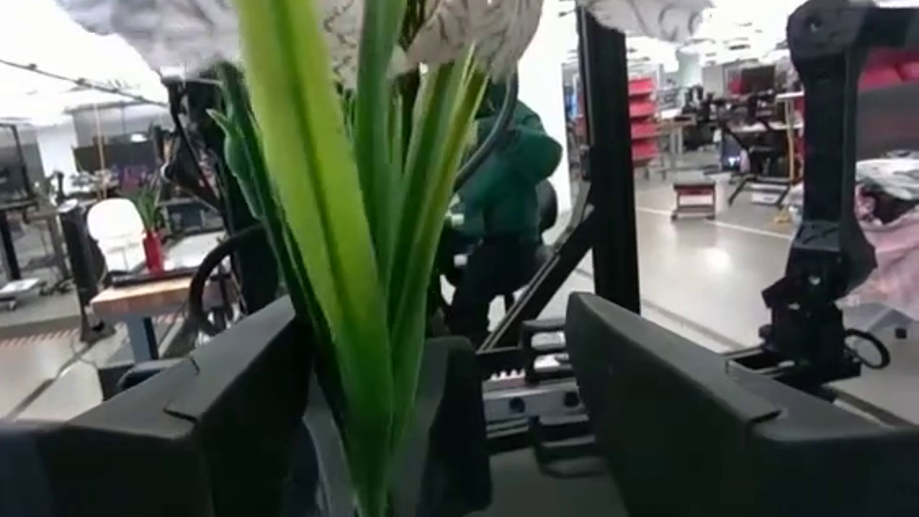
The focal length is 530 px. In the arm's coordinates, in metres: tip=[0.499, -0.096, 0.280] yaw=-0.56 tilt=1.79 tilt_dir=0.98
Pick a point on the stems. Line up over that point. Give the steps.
Stems: at (362, 256)
Spot straight below the gripper: (448, 319)
Error right in the image ~ -0.014 m
Error up in the image ~ -0.018 m, after correcting for the viewing angle (in raw pixels, the point is above the landing spot)
Image right, in the arm's axes = (cos(yaw), sin(yaw)) = (cos(-0.56), sin(-0.56)) = (0.847, -0.531)
Image up, in the arm's axes = (-sin(yaw), cos(yaw)) = (0.531, 0.847)
Move = error right * image right + error up * image up = -0.014 * (0.847, -0.531) + (-0.018) * (0.531, 0.847) = (-0.021, -0.008) m
Goal = tip + move = (0.499, -0.096) + (-0.021, -0.008) = (0.478, -0.104) m
Distance to move = sqrt((-0.021)**2 + (-0.008)**2) = 0.022 m
Lined up already (within 0.02 m)? 0.022 >= 0.02, so no
